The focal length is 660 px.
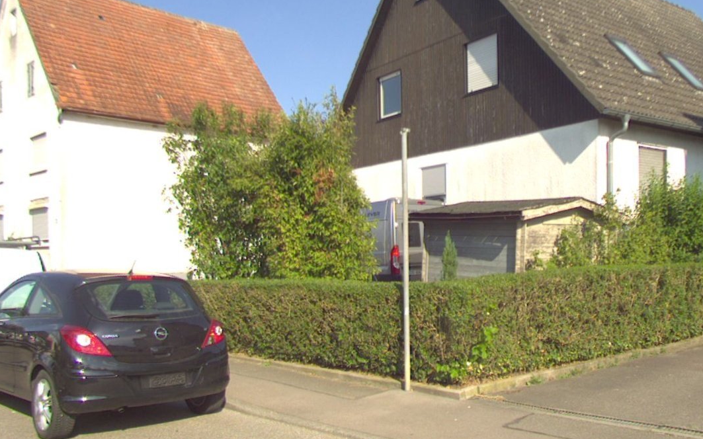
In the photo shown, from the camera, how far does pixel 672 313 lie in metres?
8.83

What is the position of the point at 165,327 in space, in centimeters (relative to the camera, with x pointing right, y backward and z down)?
(-169, -614, 97)

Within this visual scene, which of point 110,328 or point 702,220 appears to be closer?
point 110,328

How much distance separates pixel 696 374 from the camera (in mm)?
7272

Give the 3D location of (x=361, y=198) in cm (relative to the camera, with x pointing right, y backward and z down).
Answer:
(16, -991, -31)

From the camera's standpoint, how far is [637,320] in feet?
27.8

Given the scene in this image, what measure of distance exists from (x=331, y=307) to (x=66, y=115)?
19.4 metres

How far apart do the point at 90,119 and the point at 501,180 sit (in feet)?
54.0

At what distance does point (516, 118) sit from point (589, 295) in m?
7.70

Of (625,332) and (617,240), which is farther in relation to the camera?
(617,240)

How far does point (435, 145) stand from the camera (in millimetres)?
17079

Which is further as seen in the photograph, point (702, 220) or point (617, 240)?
point (702, 220)

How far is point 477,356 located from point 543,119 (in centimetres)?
842

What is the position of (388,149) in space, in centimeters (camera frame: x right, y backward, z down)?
(106, -1880, -190)

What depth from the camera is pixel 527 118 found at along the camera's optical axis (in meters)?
14.5

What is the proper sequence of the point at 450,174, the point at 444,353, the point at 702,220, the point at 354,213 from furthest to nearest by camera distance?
the point at 450,174 > the point at 702,220 > the point at 354,213 > the point at 444,353

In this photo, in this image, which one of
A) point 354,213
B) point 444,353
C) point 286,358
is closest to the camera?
point 444,353

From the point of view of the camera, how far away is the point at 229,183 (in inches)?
424

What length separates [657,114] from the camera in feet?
43.8

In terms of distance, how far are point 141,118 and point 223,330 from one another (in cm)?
2080

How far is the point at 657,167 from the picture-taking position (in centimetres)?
1409

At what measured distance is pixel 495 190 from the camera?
15.3 m

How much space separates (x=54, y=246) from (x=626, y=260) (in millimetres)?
20882
